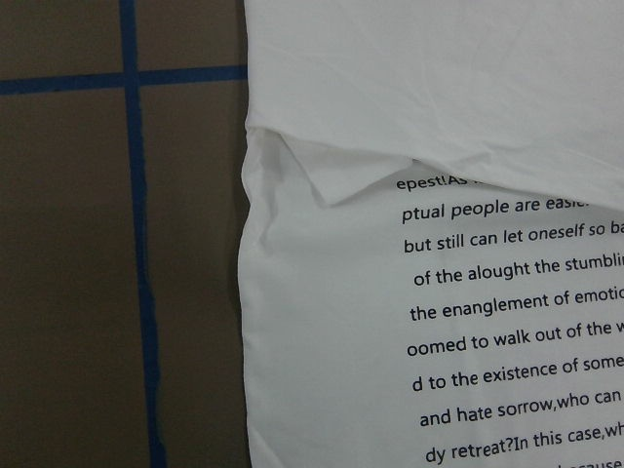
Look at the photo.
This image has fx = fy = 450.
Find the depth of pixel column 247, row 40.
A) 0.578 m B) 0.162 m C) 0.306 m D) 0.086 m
C

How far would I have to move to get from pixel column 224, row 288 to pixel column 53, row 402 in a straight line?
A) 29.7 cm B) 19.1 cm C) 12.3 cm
C

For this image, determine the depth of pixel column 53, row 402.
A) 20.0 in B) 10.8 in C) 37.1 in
B

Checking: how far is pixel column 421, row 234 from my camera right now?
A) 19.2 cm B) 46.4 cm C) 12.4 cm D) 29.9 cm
D

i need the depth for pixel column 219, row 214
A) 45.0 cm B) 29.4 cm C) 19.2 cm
B

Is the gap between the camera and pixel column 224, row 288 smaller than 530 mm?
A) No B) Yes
B

